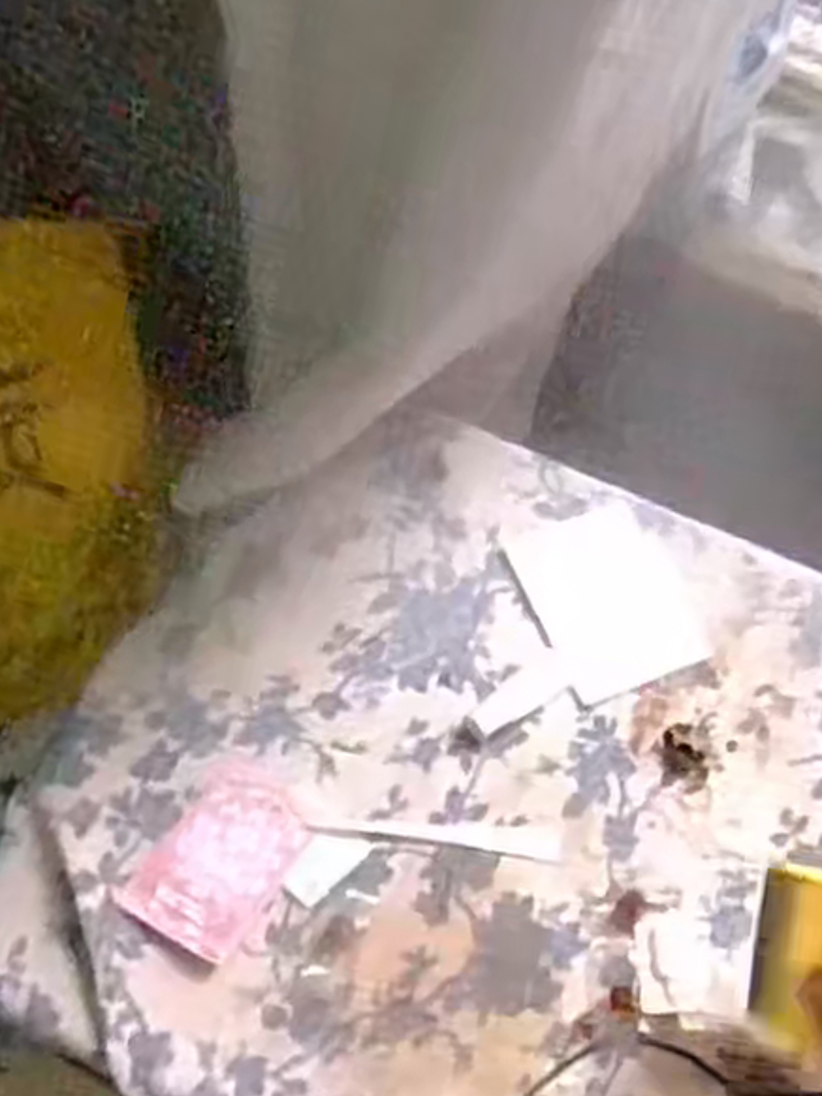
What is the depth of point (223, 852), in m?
0.629
